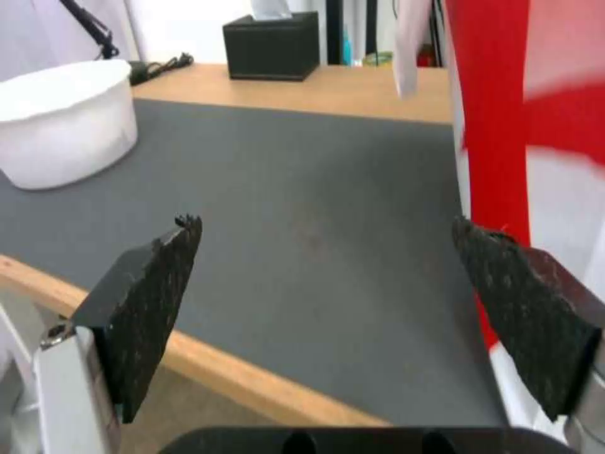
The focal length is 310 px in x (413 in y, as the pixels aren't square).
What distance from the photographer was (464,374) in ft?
0.723

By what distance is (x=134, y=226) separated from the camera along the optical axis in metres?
0.390

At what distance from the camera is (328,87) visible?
664 mm

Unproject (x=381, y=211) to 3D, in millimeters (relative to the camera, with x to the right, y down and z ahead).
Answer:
(91, -13, 355)

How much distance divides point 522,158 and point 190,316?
0.269 m

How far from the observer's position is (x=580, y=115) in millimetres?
130

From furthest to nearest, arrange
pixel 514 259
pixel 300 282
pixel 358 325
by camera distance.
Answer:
1. pixel 300 282
2. pixel 358 325
3. pixel 514 259

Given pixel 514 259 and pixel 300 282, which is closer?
pixel 514 259

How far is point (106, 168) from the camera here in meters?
0.503

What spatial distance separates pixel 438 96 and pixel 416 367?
1.530 feet

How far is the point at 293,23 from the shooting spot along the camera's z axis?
674mm

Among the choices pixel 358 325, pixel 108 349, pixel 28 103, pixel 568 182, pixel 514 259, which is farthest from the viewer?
pixel 28 103

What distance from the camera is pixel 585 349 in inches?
2.84

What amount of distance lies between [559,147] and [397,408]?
0.151 meters

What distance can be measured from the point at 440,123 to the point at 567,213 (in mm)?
383

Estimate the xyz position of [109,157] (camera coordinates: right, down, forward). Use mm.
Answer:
(-308, -82, 483)

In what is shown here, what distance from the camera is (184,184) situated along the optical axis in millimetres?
444

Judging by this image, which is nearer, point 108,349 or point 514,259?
point 108,349

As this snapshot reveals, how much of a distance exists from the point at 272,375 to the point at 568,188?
20.3cm

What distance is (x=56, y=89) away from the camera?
1.825ft

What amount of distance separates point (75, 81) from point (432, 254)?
656 millimetres

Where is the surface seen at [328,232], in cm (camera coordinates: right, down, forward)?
(2.7, 0.6, 34.1)

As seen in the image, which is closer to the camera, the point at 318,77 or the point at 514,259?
the point at 514,259
